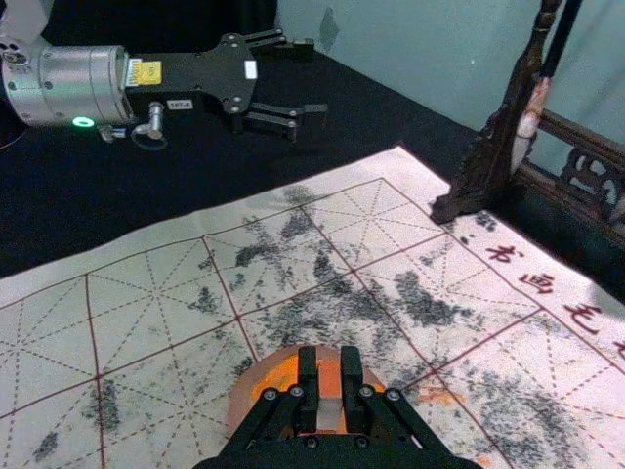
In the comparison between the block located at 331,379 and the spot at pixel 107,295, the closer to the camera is the block located at 331,379.
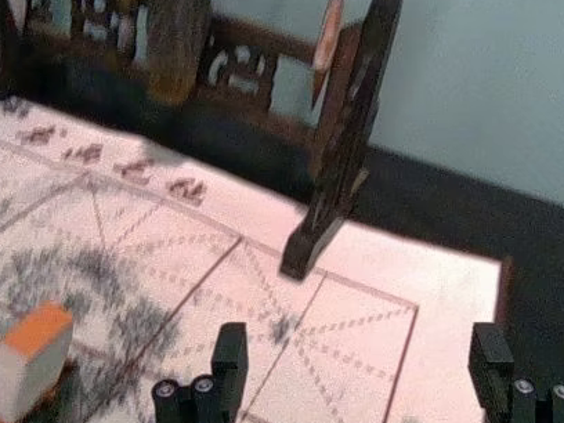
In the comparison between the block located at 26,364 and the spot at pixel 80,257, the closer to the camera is the block located at 26,364.
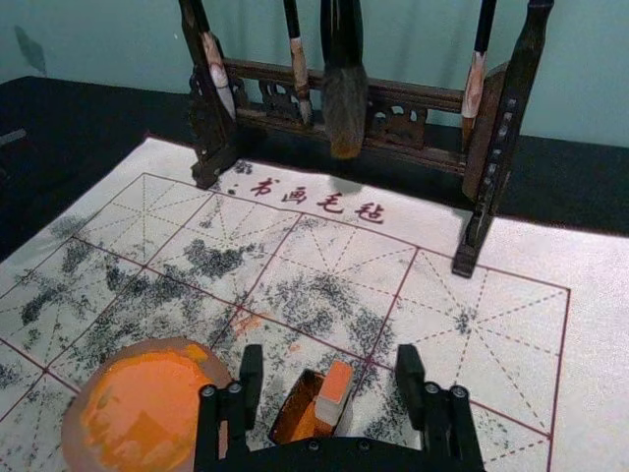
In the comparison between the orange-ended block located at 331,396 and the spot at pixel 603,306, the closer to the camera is the orange-ended block located at 331,396.
